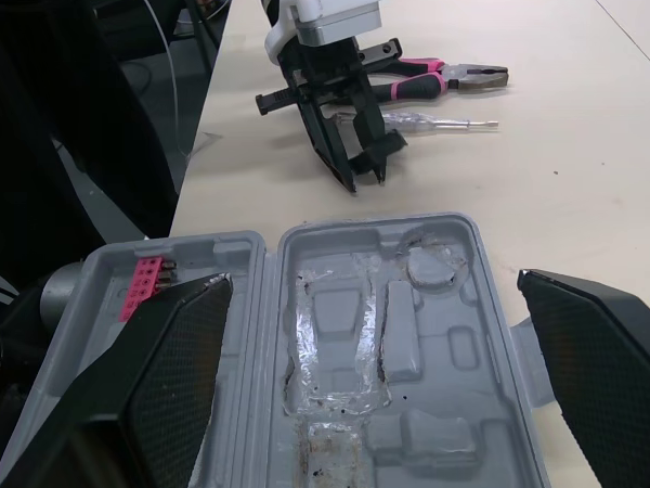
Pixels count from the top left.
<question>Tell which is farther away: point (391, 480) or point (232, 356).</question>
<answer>point (232, 356)</answer>
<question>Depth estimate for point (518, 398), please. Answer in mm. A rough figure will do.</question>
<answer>201</answer>
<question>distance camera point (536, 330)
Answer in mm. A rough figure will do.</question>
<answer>96</answer>
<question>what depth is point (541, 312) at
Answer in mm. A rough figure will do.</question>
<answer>93</answer>
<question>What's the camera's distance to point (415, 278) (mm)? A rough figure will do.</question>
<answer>255</answer>
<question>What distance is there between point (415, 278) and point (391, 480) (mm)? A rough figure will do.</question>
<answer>110</answer>
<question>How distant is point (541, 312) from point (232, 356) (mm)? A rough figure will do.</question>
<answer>182</answer>
